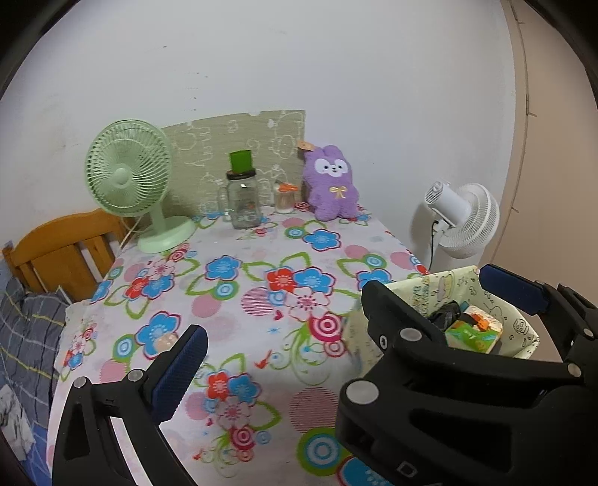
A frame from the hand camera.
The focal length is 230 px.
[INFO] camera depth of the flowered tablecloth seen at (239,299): 0.36 metres
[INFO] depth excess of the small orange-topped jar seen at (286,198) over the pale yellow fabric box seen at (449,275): 0.35 metres
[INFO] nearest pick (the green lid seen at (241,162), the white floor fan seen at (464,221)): The green lid
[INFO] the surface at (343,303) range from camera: 0.35 metres
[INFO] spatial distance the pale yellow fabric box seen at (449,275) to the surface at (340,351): 0.17 metres
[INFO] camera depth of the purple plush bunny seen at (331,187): 0.56 metres
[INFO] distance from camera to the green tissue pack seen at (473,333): 0.18 metres
